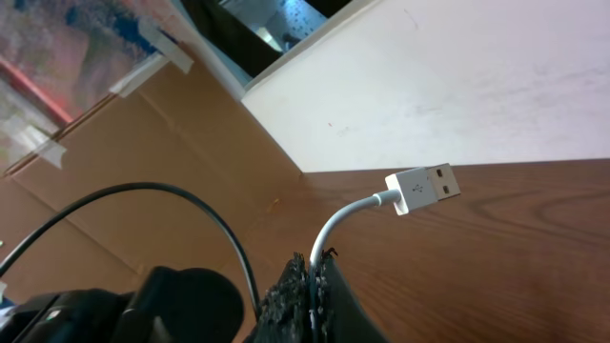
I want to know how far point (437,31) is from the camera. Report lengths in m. Approximately 0.460 metres.
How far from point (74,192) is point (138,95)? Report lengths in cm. Straight line: 32.4 centimetres.
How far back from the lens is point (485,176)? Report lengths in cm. It's 55.3 centimetres away.
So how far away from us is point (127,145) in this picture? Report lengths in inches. 35.3 inches or so.
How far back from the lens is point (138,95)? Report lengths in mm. Around 918 millimetres.
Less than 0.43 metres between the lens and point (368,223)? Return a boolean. False
